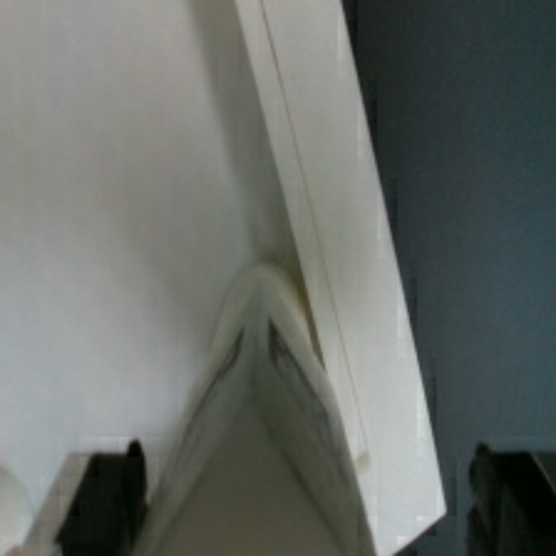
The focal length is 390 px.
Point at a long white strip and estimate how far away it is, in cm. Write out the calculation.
Pixel: (299, 55)
Opposite edges: (307, 278), (393, 257)
Size in the image = sqrt((393 - 307)**2 + (278 - 257)**2) = 89 px
Physical size ~ 2.6 cm
Distance from the camera = focal length * physical size / size in the image = 390 * 2.6 / 89 = 11.4 cm
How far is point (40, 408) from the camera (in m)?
0.143
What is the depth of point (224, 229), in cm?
13.9
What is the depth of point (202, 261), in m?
0.140
